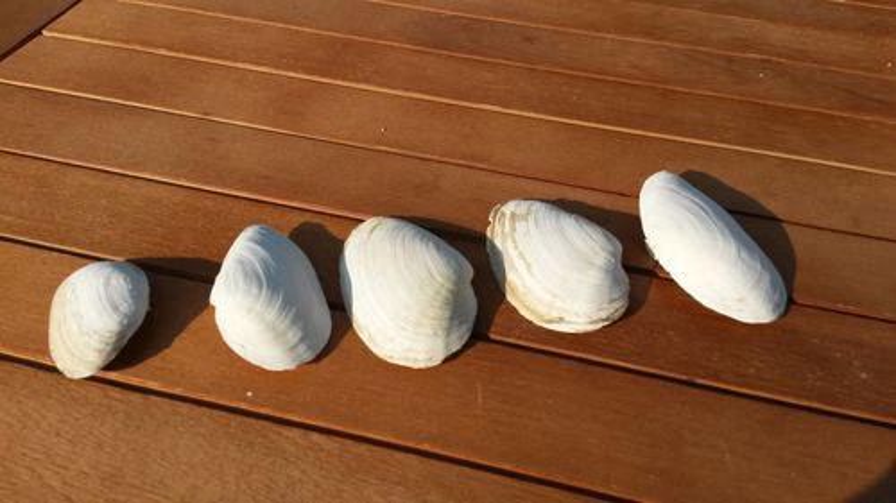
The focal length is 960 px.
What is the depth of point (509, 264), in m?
0.444
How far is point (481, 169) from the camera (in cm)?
51.5
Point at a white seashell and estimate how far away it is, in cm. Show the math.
Pixel: (407, 292)
Edges: (362, 224), (447, 355)
Span in the image = √((447 - 362)² + (355 - 224)²) = 156 px
Physical span ≈ 6.9 cm
Depth = focal length · physical span / span in the image = 960 · 6.9 / 156 = 42.5 cm
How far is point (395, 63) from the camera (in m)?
0.589
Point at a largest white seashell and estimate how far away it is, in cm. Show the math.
Pixel: (708, 251)
Edges: (644, 183), (775, 317)
Span in the image = √((775 - 644)² + (317 - 183)²) = 187 px
Physical span ≈ 8.6 cm
Depth = focal length · physical span / span in the image = 960 · 8.6 / 187 = 44.1 cm
